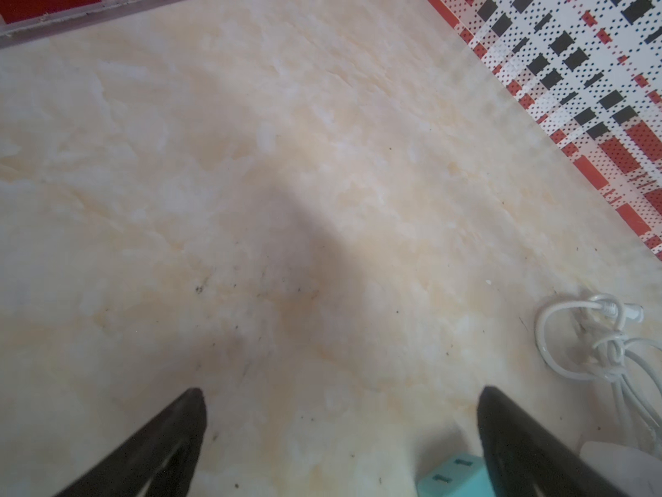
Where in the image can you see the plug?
(451, 475)

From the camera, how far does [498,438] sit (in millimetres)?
79

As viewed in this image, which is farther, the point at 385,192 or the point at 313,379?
the point at 385,192

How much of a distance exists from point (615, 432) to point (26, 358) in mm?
422

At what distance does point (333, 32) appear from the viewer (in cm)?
27.6

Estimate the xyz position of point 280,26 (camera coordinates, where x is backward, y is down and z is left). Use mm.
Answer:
(-246, -183, 44)

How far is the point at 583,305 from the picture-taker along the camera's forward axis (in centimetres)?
27.7

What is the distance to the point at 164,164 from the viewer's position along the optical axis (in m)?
0.165

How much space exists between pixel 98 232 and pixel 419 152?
0.249 m

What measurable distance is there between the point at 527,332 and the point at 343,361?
0.603ft

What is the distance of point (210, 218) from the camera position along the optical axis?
165 mm

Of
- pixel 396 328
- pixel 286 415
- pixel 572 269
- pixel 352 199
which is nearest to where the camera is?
pixel 286 415

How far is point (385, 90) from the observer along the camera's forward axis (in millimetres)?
278

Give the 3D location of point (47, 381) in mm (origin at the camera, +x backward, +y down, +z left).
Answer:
(-117, 50, 113)

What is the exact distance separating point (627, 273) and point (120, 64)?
0.590 m

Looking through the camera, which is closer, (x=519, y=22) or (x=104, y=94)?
(x=104, y=94)

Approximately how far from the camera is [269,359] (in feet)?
0.500

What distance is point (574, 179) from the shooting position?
400 millimetres
